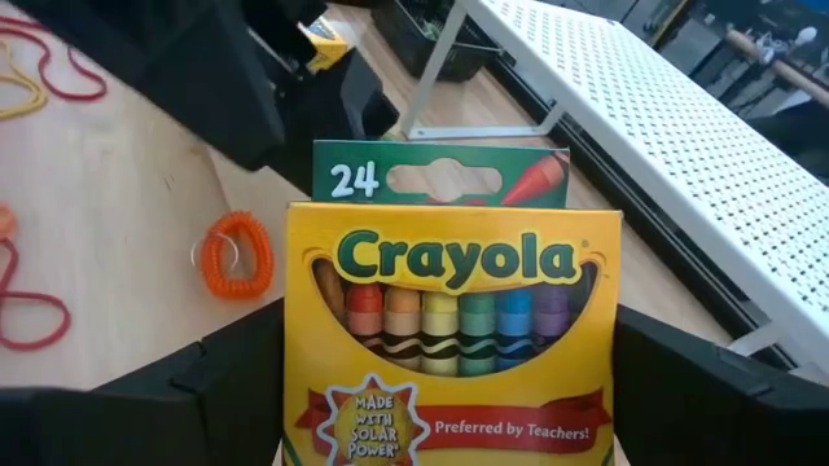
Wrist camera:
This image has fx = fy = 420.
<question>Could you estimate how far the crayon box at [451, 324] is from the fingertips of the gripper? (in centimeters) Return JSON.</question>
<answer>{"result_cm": 2.6}</answer>
